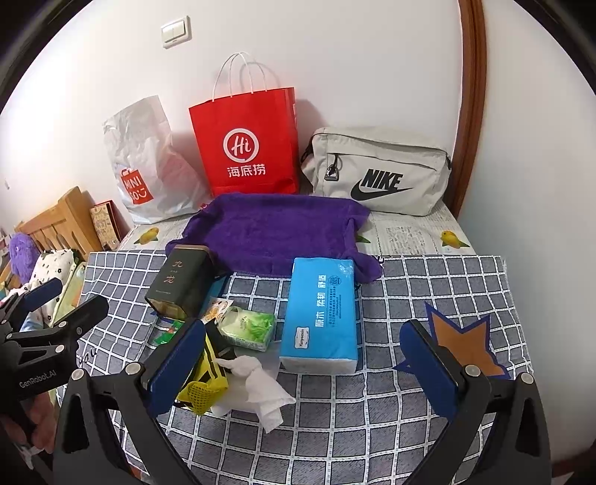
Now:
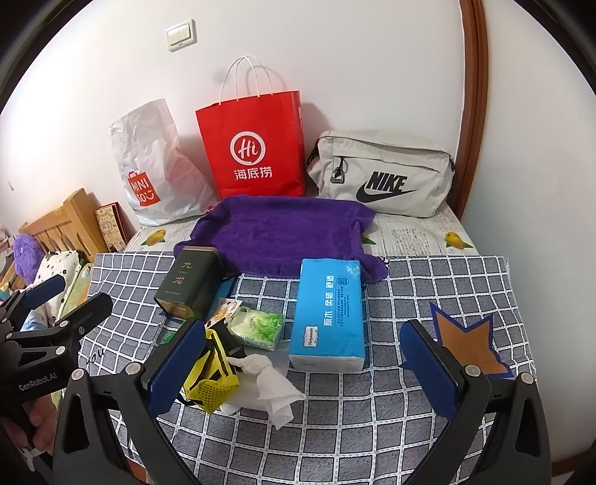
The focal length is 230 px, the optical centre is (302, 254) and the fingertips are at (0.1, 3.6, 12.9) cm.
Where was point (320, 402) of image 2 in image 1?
[312, 404]
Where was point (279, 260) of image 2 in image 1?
[271, 258]
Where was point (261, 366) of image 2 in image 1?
[250, 368]
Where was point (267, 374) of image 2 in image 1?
[257, 376]
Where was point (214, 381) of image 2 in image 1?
[203, 383]
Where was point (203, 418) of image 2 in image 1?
[194, 420]
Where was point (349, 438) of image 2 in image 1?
[341, 441]
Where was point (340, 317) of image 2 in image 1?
[332, 317]
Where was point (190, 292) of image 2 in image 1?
[181, 292]
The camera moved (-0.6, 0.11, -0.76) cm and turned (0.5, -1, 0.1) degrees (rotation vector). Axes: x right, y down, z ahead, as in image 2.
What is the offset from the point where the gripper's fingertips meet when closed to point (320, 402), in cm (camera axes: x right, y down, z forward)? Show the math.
In image 1: (312, 404)
Lens distortion: too large to triangulate
Depth ≈ 24.3 cm
Right of the camera ≈ 2.2 cm
Down from the camera ≈ 18.4 cm
Offset = (right, down, depth) - fingertips = (2.2, 18.4, 24.3) - (0.1, 3.6, 12.9) = (2.1, 14.8, 11.4) cm
Would the fingertips close on that exact spot? no
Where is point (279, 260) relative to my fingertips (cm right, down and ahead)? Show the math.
In image 1: (271, 258)
Lens distortion: small
Corrected for the turn = (271, 258) rotated by (-0.5, 1, -0.1) degrees = (275, 260)
Parallax in x = 275 - 279 = -4 px, too small to triangulate
Depth ≈ 37.8 cm
Right of the camera = (x - centre x) × depth / focal length = (279 - 302) × 37.8 / 230 = -3.8 cm
Down from the camera = (y - centre y) × depth / focal length = (260 - 254) × 37.8 / 230 = 1.0 cm
Offset = (right, down, depth) - fingertips = (-3.8, 1.0, 37.8) - (0.1, 3.6, 12.9) = (-3.9, -2.6, 24.9) cm
Would the fingertips close on that exact spot? no
